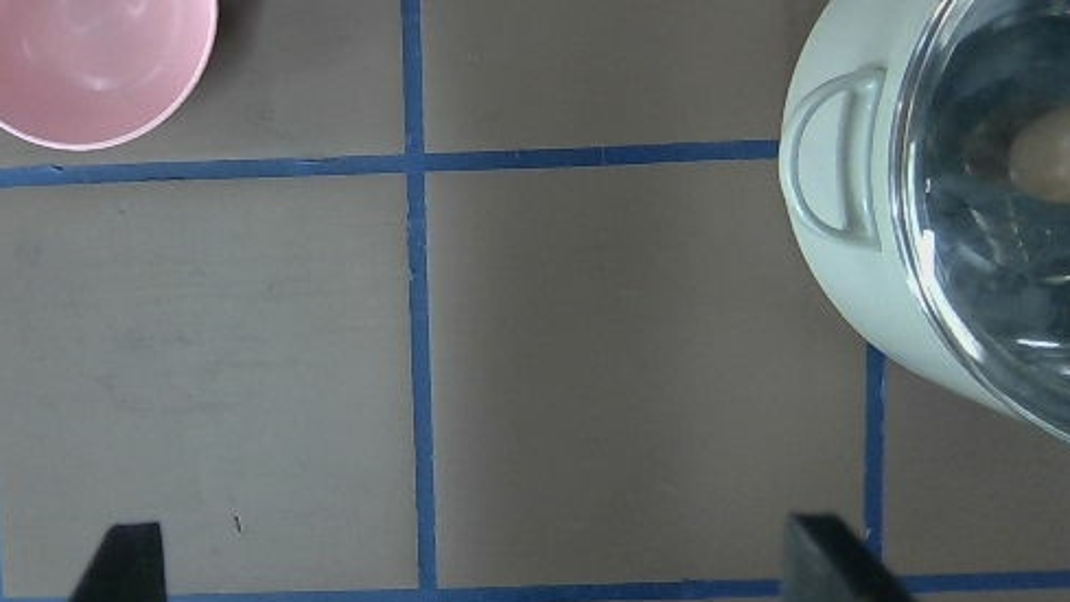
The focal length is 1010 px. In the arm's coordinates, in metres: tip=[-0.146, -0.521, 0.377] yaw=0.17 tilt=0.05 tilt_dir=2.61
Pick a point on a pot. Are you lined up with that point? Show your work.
Pot: at (933, 110)
Where the gripper would land: (436, 233)
Error right in the image ≈ 0.191 m
Error up in the image ≈ 0.065 m
Image right, in the arm's axes = (cos(yaw), sin(yaw)) = (cos(0.17), sin(0.17)) = (0.986, 0.169)
Image up, in the arm's axes = (-sin(yaw), cos(yaw)) = (-0.169, 0.986)
Move = error right × image right + error up × image up = 0.191 × (0.986, 0.169) + 0.065 × (-0.169, 0.986) = (0.177, 0.096) m
New position = tip + move = (-0.146, -0.521) + (0.177, 0.096) = (0.031, -0.425) m
Length of the move = √(0.177² + 0.096²) = 0.201 m
Lined up (within 0.02 m)? 0.201 ≥ 0.02, so no
